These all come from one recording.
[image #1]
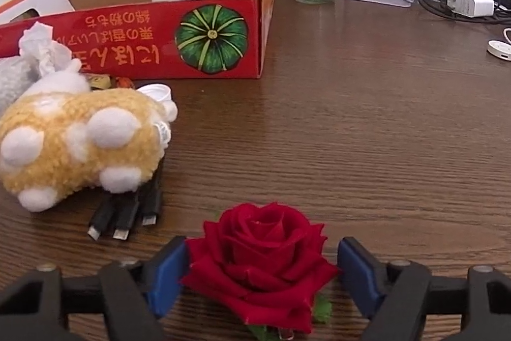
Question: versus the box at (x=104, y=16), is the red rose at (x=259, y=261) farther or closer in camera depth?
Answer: Closer.

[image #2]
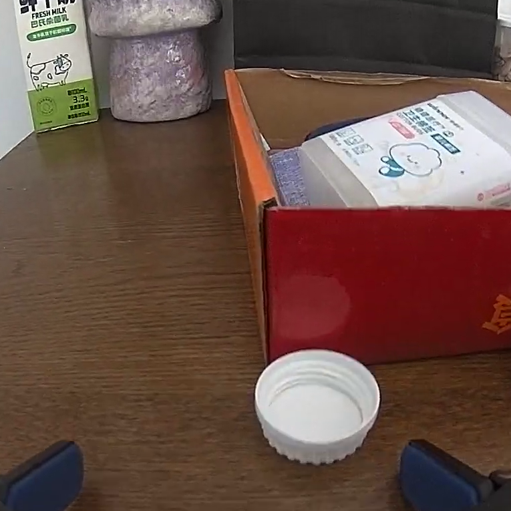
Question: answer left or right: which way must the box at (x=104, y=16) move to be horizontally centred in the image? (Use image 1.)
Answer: Right.

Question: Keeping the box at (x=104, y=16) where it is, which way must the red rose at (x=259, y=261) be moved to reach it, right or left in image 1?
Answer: Left.

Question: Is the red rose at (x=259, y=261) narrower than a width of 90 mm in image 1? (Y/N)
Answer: Y.

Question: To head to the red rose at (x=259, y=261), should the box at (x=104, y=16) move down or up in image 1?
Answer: Down.

